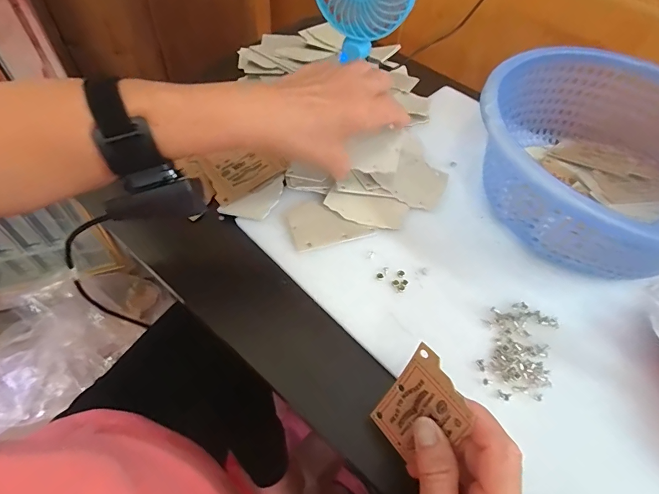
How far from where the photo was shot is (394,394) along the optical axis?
288 mm

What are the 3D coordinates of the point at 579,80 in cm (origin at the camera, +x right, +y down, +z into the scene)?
(29.1, -19.4, 46.6)

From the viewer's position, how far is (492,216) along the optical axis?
438mm

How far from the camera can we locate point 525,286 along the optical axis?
38.1 cm

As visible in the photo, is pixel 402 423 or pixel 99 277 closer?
pixel 402 423

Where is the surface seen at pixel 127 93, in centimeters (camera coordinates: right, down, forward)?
(-13.8, -10.5, 27.2)

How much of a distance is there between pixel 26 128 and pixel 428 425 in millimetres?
318

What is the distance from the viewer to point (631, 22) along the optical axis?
0.696 metres

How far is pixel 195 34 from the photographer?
789mm

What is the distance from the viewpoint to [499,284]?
1.253ft

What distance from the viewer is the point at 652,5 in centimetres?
67.0

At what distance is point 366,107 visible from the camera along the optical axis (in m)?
0.316

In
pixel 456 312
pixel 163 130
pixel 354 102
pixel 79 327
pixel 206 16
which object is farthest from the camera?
pixel 79 327

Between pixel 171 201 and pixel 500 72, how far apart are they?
1.124ft

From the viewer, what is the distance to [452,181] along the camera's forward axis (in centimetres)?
45.7

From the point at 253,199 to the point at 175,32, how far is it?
1.803 feet

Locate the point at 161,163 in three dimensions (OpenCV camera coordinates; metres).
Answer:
(-0.125, -0.062, 0.297)

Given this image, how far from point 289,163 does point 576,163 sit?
33.2 centimetres

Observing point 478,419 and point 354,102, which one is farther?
point 354,102

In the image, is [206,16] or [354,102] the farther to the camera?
[206,16]

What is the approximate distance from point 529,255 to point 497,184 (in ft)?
0.300

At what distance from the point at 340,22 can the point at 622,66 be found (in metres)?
0.317

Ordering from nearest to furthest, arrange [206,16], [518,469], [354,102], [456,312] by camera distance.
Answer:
1. [518,469]
2. [354,102]
3. [456,312]
4. [206,16]
